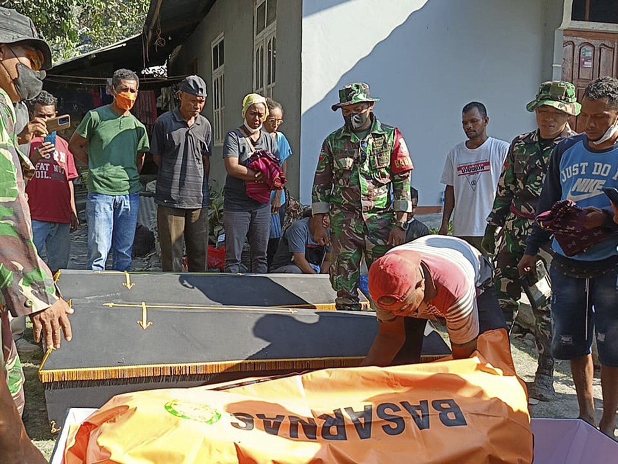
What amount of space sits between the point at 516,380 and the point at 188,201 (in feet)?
10.4

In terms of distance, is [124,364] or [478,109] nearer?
[124,364]

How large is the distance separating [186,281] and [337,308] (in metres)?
1.07

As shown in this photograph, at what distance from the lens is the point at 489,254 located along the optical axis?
3.91m

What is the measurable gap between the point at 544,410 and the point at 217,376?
6.17 ft

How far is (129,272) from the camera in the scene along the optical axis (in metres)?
4.35

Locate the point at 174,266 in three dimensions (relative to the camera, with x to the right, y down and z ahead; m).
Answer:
(-1.11, 0.28, 5.03)

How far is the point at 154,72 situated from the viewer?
17.5 meters

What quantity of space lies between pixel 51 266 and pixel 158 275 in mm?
1105

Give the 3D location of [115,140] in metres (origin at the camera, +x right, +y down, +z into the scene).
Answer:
(-1.48, -0.70, 4.69)

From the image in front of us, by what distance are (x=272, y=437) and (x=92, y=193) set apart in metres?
3.17

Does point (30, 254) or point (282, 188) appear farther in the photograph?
point (282, 188)

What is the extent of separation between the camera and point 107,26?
26.4 m

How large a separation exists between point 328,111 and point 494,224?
2.87 m

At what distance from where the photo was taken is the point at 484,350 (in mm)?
2575

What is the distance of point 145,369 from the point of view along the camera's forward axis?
9.57 ft

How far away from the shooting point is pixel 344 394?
7.74 feet

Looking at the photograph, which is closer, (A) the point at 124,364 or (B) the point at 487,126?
(A) the point at 124,364

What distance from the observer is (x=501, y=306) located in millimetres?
3647

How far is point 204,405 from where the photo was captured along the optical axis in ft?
6.95

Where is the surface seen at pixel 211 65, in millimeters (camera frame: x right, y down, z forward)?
(-1878, -3213, 11790)

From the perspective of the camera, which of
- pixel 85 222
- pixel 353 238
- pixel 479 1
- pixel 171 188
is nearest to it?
pixel 353 238

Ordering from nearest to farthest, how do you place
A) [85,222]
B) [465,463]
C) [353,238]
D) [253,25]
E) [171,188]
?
1. [465,463]
2. [353,238]
3. [171,188]
4. [253,25]
5. [85,222]
